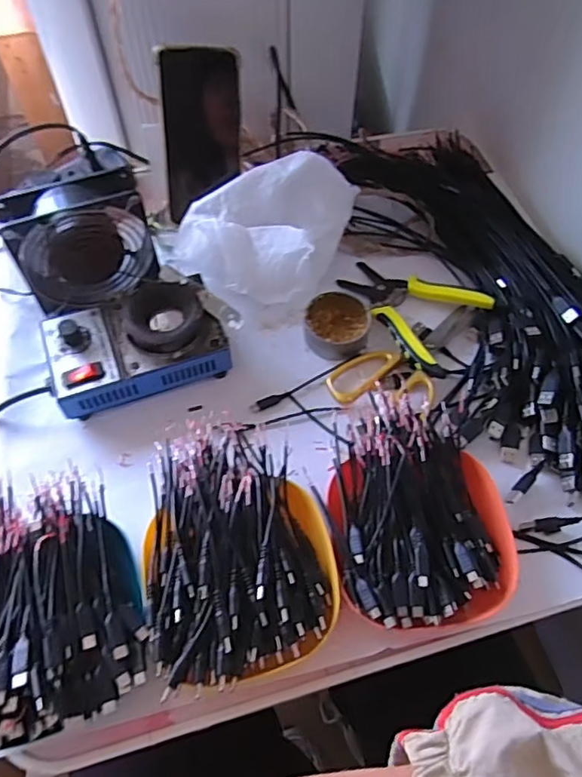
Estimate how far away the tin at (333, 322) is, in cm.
56.4
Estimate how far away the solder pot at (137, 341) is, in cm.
52.0
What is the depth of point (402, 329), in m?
0.56
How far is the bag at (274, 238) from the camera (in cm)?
57.3
